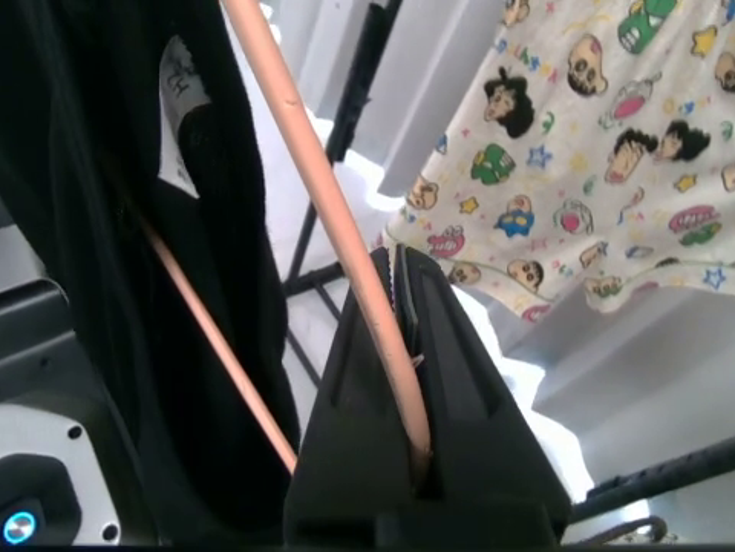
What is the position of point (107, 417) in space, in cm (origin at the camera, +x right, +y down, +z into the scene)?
(-16.6, 9.1, 30.7)

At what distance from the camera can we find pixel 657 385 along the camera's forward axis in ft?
3.50

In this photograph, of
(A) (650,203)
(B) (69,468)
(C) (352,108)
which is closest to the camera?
(B) (69,468)

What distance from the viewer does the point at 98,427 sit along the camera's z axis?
30.0cm

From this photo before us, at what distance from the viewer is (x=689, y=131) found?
487 millimetres

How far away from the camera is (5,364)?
312 mm

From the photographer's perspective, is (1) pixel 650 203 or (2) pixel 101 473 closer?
(2) pixel 101 473

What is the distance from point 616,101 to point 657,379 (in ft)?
2.63

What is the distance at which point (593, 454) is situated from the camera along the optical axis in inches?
46.44

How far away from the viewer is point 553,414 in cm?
123.5

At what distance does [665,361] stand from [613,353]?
111mm

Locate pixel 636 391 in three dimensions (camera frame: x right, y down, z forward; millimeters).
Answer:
(596, 258, 1109)

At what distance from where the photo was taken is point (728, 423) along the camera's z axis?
0.94 m

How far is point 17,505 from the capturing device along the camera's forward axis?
0.897ft

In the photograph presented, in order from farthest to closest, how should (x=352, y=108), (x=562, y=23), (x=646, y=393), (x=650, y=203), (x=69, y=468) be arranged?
(x=646, y=393), (x=352, y=108), (x=650, y=203), (x=562, y=23), (x=69, y=468)

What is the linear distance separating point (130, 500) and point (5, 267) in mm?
174

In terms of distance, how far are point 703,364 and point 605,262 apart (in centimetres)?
55.2

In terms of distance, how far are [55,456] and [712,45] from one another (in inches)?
22.99

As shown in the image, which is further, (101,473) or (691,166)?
(691,166)

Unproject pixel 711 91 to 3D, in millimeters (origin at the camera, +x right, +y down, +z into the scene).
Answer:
(316, -170, 459)

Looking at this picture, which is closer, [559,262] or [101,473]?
[101,473]

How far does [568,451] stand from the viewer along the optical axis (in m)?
1.19

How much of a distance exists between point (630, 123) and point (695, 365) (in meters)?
0.73
